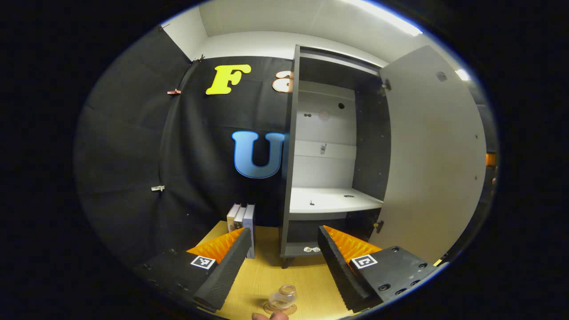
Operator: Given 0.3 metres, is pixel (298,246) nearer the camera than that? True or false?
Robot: false
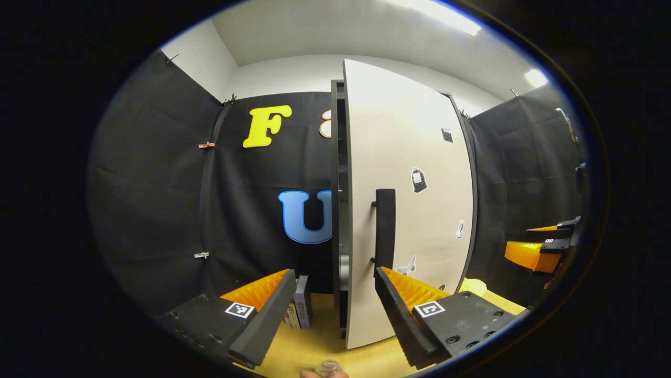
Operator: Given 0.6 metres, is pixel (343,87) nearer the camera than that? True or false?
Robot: true
